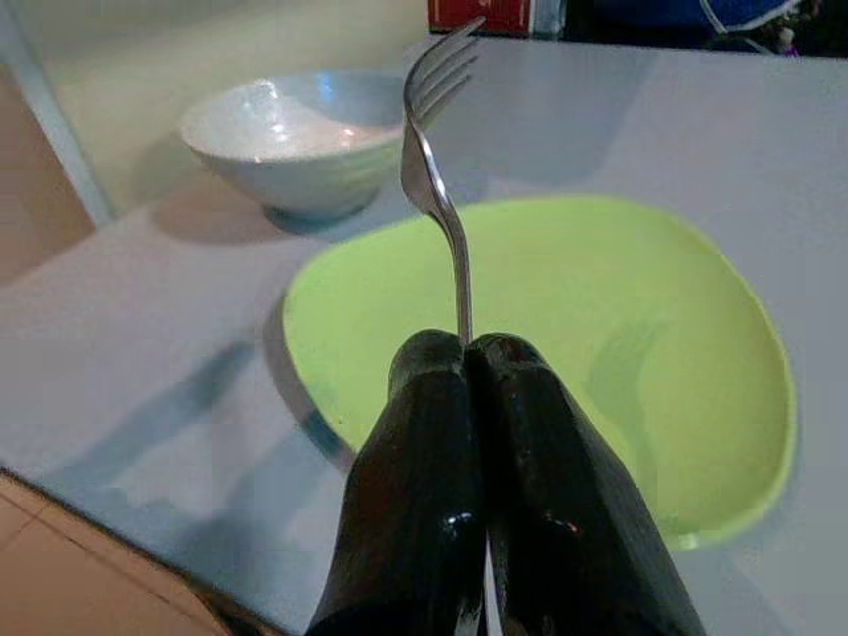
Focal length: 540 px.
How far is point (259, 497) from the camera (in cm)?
20.3
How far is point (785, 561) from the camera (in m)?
0.17
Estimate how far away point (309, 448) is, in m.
0.22
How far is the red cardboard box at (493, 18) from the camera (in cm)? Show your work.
Real size: about 14.0 cm
Edge pixels: (429, 18), (529, 18)
Apparent size = 529 - 429 = 100 px
Depth = focal length * real size / apparent size = 540 * 14.0 / 100 = 75.6 cm
